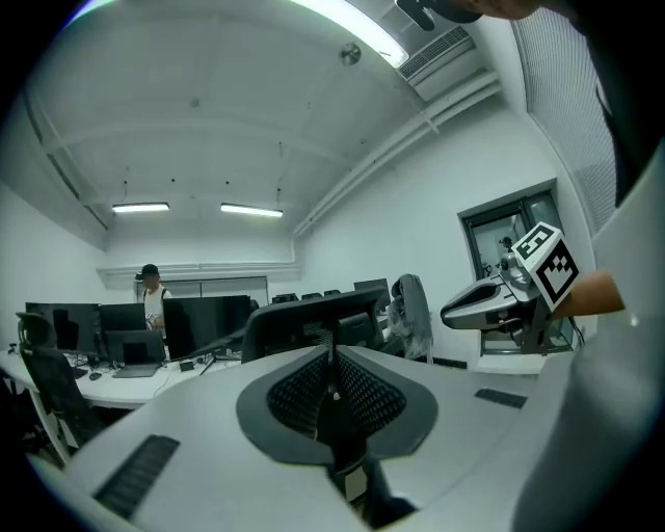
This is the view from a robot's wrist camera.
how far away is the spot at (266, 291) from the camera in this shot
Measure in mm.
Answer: Roughly 4380mm from the viewpoint.
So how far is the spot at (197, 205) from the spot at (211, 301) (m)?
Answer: About 3.447m apart.
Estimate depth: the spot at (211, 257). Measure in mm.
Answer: About 3322mm.
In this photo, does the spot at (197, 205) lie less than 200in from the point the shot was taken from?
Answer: Yep.
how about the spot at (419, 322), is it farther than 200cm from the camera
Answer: Nope.
